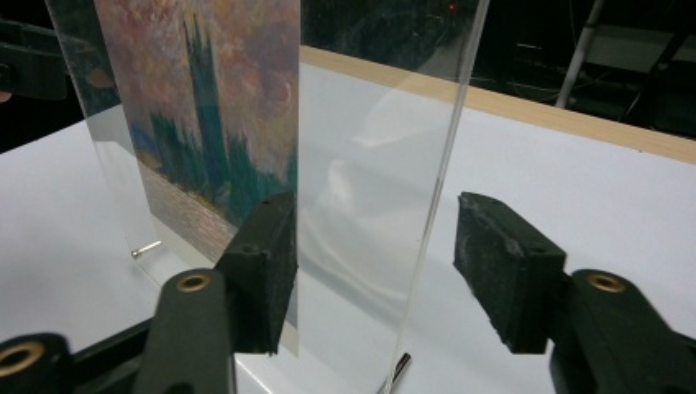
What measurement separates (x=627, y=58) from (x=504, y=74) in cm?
55.7

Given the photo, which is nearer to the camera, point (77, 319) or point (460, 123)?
point (77, 319)

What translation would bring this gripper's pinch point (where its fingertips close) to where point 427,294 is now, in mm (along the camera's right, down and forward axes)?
(50, 66, 149)

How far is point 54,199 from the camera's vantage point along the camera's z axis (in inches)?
14.36

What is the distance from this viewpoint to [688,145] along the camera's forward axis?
0.406 m

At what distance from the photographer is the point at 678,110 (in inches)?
32.74

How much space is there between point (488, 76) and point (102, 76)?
1.923 m

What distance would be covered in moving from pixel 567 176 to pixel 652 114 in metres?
0.763

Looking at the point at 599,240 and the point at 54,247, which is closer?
the point at 599,240

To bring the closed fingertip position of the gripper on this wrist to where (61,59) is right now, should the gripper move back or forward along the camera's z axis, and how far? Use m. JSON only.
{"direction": "forward", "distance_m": 0.080}

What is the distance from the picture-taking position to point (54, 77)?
191 millimetres

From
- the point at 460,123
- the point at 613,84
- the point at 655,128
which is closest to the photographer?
the point at 460,123

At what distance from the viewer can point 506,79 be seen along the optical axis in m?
1.877

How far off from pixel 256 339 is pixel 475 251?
2.18 inches

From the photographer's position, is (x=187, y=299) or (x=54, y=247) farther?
(x=54, y=247)

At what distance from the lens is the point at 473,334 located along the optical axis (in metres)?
0.238

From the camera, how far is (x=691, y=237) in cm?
28.4

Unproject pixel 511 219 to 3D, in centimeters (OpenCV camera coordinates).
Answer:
(3.8, 0.5, 8.3)

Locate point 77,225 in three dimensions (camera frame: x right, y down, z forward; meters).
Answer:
(-0.255, 0.028, 0.335)

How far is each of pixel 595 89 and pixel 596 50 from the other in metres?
0.448

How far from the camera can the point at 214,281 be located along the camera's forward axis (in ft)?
0.213

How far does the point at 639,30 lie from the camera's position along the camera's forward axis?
1308 millimetres

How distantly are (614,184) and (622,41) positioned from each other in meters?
1.416

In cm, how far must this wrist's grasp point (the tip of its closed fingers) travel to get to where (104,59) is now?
17.6

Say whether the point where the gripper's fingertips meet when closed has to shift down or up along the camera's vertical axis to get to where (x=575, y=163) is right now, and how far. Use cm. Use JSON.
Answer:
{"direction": "up", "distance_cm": 4.0}

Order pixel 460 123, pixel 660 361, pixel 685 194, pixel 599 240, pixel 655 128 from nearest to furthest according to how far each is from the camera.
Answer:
1. pixel 660 361
2. pixel 599 240
3. pixel 685 194
4. pixel 460 123
5. pixel 655 128

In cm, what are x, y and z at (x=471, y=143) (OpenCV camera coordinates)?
(13.9, -5.9, 39.8)
